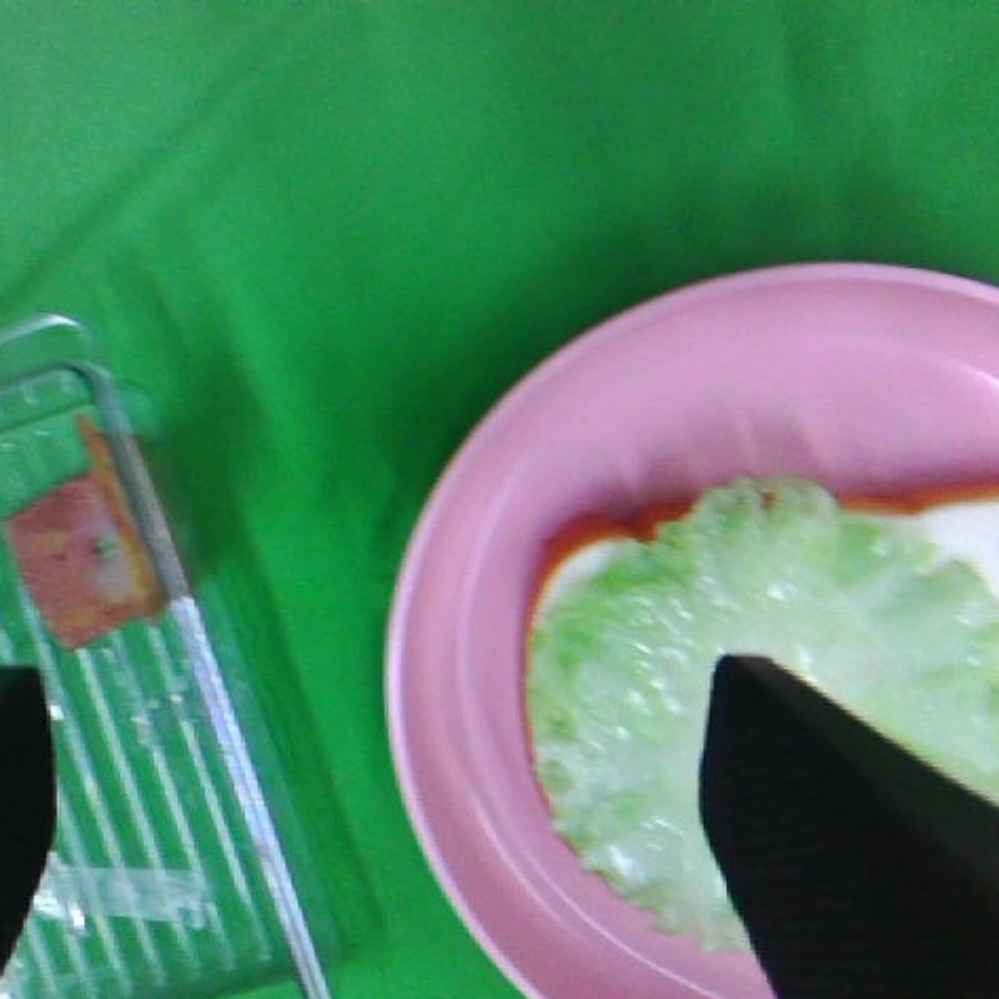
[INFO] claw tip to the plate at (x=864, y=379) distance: 0.19 m
